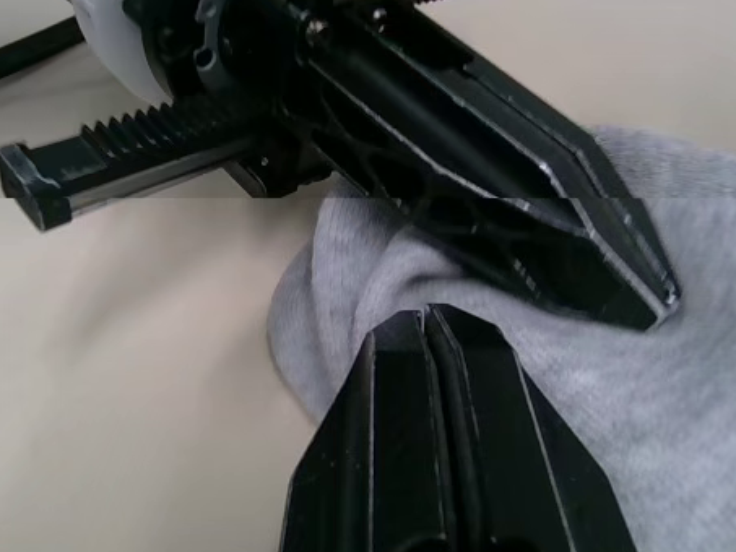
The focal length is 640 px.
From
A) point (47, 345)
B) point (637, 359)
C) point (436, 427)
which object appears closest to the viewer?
point (436, 427)

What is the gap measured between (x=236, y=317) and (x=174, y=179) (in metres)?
0.036

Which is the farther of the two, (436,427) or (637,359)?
(637,359)

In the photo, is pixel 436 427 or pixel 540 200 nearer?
pixel 436 427

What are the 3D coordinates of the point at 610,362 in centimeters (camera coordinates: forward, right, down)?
(9.6, 3.7, 1.3)

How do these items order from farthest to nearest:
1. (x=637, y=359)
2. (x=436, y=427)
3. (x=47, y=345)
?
(x=47, y=345) > (x=637, y=359) > (x=436, y=427)

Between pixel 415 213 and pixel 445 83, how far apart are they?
0.023 meters

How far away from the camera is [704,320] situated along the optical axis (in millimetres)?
99

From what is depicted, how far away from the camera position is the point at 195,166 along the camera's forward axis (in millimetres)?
113

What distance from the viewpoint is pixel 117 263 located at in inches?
6.03

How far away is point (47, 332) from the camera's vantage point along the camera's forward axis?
0.142 m

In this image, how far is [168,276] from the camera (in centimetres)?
14.8

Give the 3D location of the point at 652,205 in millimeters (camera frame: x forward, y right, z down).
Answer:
(112, 51, -13)

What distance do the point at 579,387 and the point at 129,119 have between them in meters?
0.084

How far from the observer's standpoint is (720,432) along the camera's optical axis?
0.087 meters

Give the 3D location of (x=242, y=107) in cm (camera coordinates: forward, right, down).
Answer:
(11.8, -2.3, -3.1)

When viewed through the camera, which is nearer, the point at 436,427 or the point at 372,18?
the point at 436,427

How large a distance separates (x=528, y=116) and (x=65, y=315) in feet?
0.356

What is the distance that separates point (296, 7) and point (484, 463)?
79mm

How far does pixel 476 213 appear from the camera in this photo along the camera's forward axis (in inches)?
4.10

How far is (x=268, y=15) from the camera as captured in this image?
0.357ft

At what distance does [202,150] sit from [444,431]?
0.227ft

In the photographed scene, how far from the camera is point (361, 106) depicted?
0.106 metres
